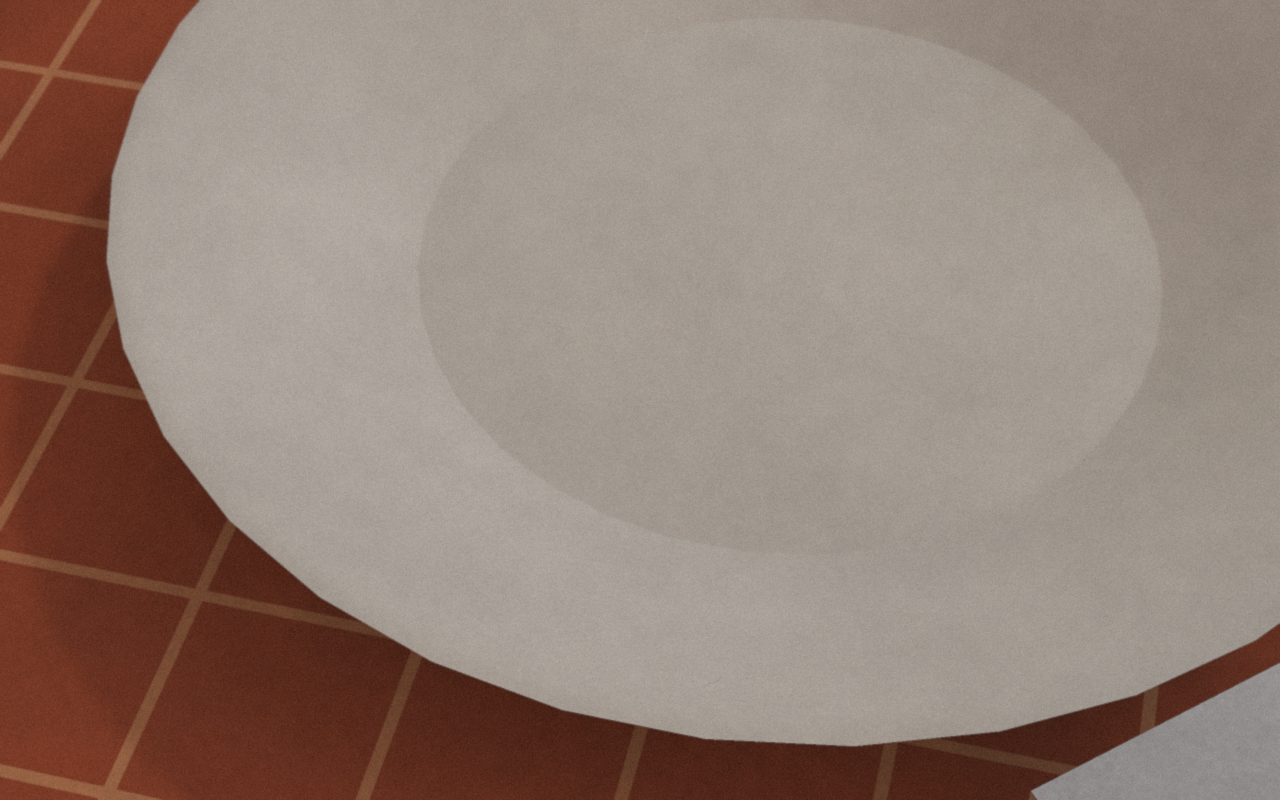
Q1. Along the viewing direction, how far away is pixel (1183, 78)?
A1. 13.9 in

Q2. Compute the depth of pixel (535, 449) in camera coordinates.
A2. 12.3 in

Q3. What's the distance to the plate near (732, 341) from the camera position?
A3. 12.8 in

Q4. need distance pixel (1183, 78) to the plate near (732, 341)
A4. 3.5 in

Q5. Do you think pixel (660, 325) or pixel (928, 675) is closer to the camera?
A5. Pixel (928, 675)

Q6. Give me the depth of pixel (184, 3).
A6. 15.2 in

